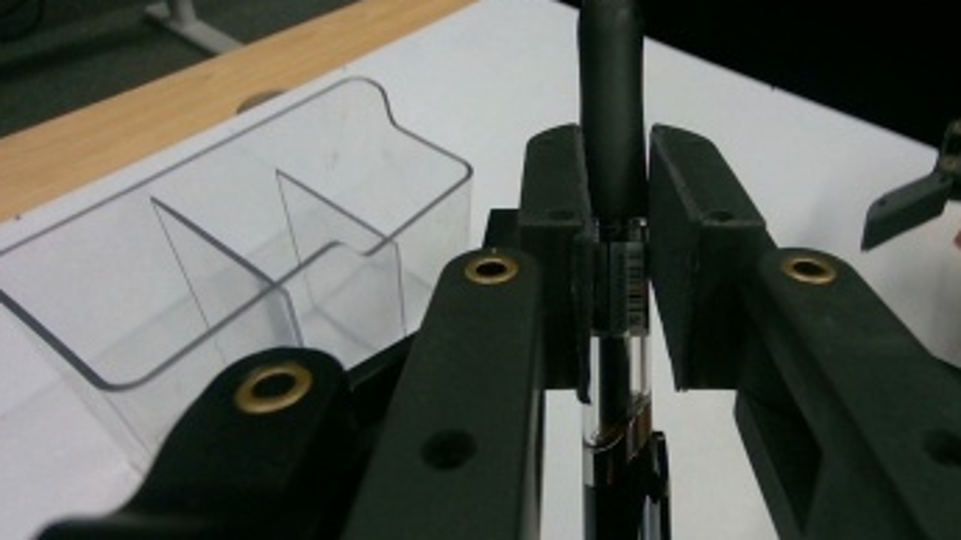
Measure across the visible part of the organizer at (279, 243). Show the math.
True size ≈ 13.0 cm
Edges: (65, 367), (457, 157)
Apparent size = √((457 − 65)² + (367 − 157)²) = 445 px
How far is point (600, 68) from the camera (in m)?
0.099
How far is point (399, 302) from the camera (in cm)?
21.8
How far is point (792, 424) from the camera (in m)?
0.072
